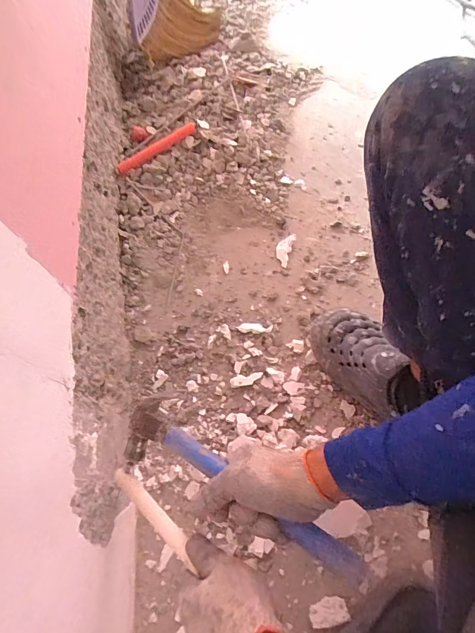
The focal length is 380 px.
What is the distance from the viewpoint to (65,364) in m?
0.45

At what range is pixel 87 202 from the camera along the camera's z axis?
0.62m

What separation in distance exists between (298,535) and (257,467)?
8.1cm

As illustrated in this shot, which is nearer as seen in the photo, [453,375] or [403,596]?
[453,375]

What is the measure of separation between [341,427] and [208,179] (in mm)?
568

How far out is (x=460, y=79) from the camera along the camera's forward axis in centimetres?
30.0

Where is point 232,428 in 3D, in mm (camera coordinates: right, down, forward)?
(-9, 186, 633)

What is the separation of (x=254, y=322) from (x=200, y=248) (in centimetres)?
19.6

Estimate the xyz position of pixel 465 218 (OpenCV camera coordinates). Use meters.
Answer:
(0.187, -0.080, 0.313)

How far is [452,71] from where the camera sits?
0.30 metres

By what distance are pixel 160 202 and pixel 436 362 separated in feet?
2.06

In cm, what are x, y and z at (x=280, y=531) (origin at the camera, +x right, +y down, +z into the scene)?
(4.4, 22.0, 39.2)

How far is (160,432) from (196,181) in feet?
1.87

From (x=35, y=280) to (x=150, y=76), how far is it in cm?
83.5

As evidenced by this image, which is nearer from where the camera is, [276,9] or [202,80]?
[202,80]

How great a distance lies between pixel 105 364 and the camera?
600 mm

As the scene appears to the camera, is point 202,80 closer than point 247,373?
No

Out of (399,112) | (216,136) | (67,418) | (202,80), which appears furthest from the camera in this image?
(202,80)

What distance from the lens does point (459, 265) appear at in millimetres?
323

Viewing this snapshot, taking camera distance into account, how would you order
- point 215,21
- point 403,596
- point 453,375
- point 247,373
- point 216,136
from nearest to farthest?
point 453,375
point 403,596
point 247,373
point 216,136
point 215,21

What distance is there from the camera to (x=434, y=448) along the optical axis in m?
0.32

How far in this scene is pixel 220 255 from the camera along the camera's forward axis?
2.523ft

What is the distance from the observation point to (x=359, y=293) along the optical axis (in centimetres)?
71.9
